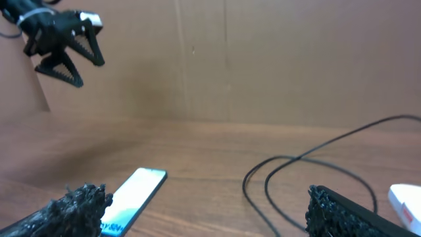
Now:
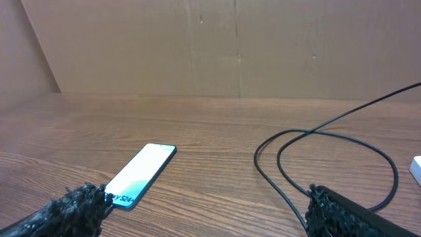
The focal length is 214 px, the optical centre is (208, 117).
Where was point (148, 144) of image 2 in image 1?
[139, 169]
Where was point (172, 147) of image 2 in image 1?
[163, 172]
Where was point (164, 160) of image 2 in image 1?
[155, 186]
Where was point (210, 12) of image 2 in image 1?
[203, 42]
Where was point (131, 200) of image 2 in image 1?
[121, 229]
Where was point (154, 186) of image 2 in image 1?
[144, 214]
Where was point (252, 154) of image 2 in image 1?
[240, 181]
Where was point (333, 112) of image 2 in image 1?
[317, 140]
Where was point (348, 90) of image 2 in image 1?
[331, 118]
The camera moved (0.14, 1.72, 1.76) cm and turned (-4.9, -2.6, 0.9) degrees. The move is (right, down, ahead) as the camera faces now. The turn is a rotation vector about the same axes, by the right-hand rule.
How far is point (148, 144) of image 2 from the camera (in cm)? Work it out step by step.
Same point in image 1: (139, 169)
Lens distortion: small
Without the rotation = (139, 169) rotated by (4.9, 2.6, -0.9) degrees = (151, 150)
Shift in y = 150 - 144 = 6 px, too small to triangulate
Depth ≈ 46.2 cm
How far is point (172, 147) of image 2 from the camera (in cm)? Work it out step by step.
Same point in image 1: (163, 172)
Lens distortion: small
Without the rotation = (163, 172) rotated by (4.9, 2.6, -0.9) degrees = (174, 153)
Shift in y = 153 - 147 = 6 px, too small to triangulate
Depth ≈ 43.9 cm
